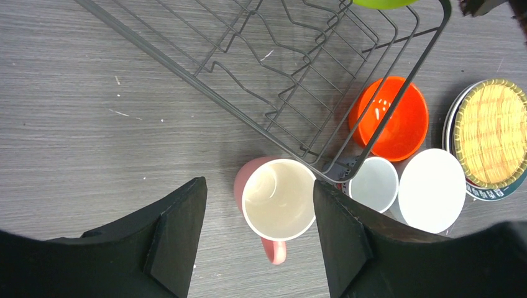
Query: As a diptych made by cutting this image in two, which panel shows the part of the orange-red bowl located at [401, 138], left or right?
Result: Right.
Query: If someone looks at this photo as it is, which side, left or right, should they search for the orange-red bowl located at [401, 138]?
Result: Right.
